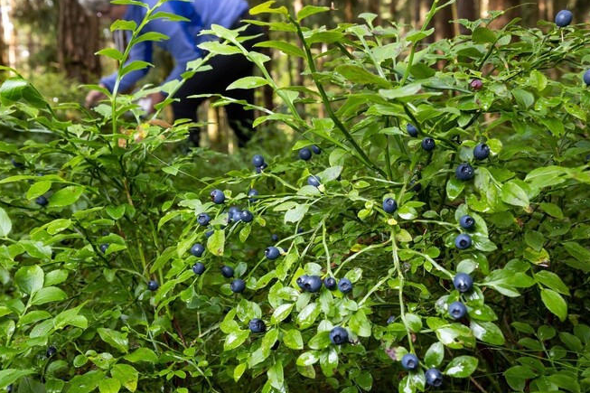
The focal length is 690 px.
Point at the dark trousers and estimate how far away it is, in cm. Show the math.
Position in the image: (219, 87)
Edges: (191, 144), (257, 26)
Span in pixels = √((257 − 191)² + (144 − 26)²) = 135 px
Physical span ≈ 60.0 cm
Depth = focal length × physical span ÷ span in pixels = 690 × 60.0 ÷ 135 = 306.7 cm
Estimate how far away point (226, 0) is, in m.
2.940
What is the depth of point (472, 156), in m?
0.933
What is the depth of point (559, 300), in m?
0.895
